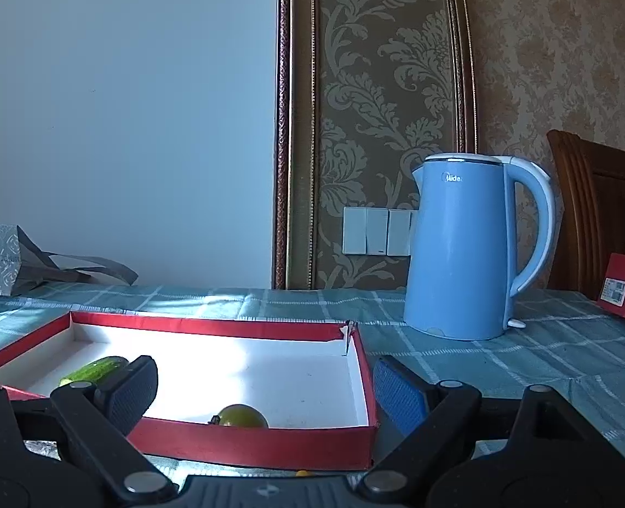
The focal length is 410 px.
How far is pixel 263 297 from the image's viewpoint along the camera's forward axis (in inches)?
25.85

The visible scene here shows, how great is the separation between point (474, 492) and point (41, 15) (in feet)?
3.74

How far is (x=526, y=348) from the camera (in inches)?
17.80

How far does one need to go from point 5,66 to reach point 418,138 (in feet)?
3.26

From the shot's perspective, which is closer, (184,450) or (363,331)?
(184,450)

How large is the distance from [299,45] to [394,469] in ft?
2.60

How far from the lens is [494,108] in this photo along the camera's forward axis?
2.729ft

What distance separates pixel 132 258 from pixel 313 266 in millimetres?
379

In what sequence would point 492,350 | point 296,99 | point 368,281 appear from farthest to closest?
point 368,281 > point 296,99 > point 492,350

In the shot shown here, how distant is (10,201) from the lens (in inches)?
30.62

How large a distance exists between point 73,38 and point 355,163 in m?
0.71

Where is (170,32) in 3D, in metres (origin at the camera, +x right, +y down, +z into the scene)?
(-0.291, -0.479, 0.749)

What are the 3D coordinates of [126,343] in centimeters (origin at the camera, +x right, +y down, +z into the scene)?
(-19.8, 9.6, 40.0)

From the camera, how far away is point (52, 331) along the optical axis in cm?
36.5

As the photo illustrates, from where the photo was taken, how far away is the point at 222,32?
0.75 metres

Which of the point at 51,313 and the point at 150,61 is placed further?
the point at 150,61

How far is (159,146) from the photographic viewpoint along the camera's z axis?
78.1cm

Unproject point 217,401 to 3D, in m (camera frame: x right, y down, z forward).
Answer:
(-0.076, 0.120, 0.313)

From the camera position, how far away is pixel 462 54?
2.478ft

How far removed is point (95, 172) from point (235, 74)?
0.36 metres

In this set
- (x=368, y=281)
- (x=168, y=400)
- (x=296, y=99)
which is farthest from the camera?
(x=368, y=281)

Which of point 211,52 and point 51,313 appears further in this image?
point 211,52

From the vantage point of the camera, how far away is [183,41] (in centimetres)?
75.3
